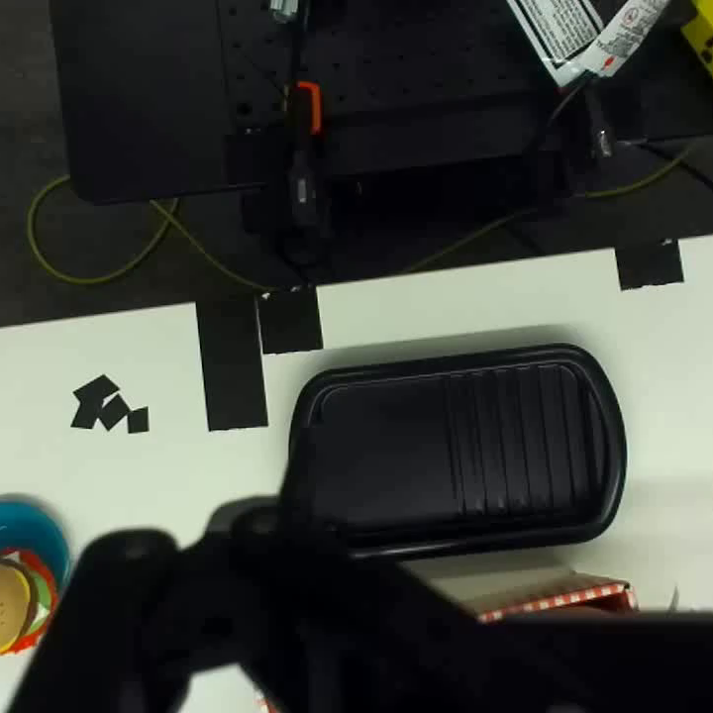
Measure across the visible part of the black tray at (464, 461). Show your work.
Actual size ≈ 15.1 cm
Edges: (443, 357), (462, 552)
Size in pixels = sqrt((462 - 443)^2 + (552 - 357)^2) = 196 px
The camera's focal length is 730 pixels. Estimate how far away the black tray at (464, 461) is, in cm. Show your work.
Distance = focal length * actual size / size in pixels = 730 * 15.1 / 196 = 56.2 cm
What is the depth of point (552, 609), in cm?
48.5
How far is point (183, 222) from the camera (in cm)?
140.0
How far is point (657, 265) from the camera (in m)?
0.57
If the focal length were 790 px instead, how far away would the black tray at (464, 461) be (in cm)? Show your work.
Distance = focal length * actual size / size in pixels = 790 * 15.1 / 196 = 60.9 cm
